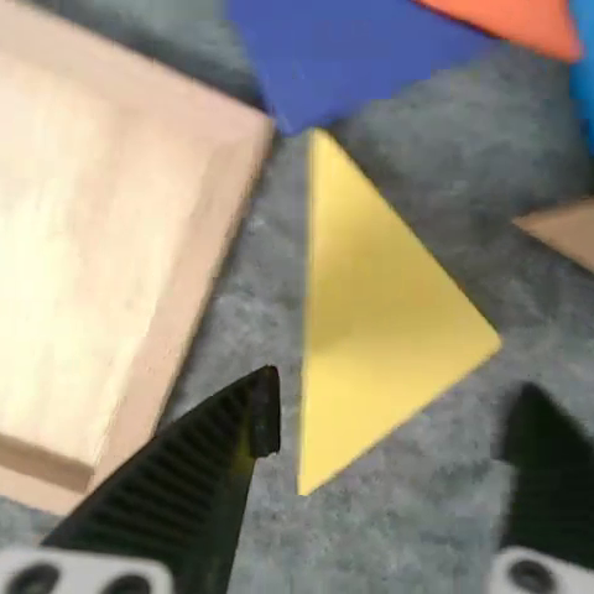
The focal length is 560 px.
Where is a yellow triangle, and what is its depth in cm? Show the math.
Pixel: (392, 333)
Endpoints: (306, 312), (484, 319)
Size in the image = sqrt((484 - 306)**2 + (319 - 312)**2) = 178 px
Physical size ~ 4.5 cm
Distance = focal length * physical size / size in the image = 560 * 4.5 / 178 = 14.2 cm
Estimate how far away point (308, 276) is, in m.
0.141
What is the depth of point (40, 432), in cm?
15.4
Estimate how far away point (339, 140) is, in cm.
13.1
